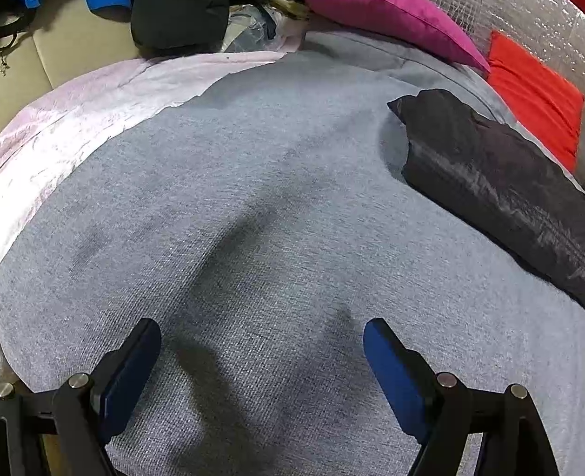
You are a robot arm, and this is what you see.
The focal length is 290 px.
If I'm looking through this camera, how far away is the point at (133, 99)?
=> 26.3 centimetres.
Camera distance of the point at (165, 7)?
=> 25.6 centimetres.
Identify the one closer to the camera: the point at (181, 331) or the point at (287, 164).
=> The point at (181, 331).
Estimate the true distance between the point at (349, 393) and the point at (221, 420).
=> 5.6 centimetres.
